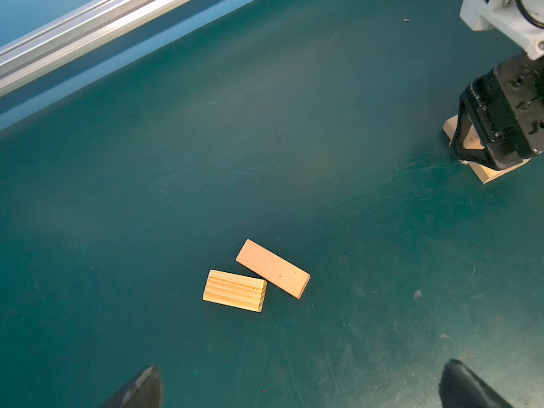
Where along the depth axis is the spot at (x=214, y=133), counting from the camera? In centimeters, please.
38 centimeters

I need to know which is nearer the camera, the spot at (x=83, y=166) or the spot at (x=388, y=162).
The spot at (x=388, y=162)

What's the z-distance of the spot at (x=64, y=370) from the camera? In centimeters, please.
31 centimeters

how far away is the spot at (x=83, y=166) from the spot at (x=388, y=162)
In centimeters, please.
40 centimeters

how far apart the spot at (x=62, y=37) and the spot at (x=64, y=370)
In centimeters, please.
36 centimeters

Report the depth value at the spot at (x=323, y=79). In centimeters, please.
37 centimeters

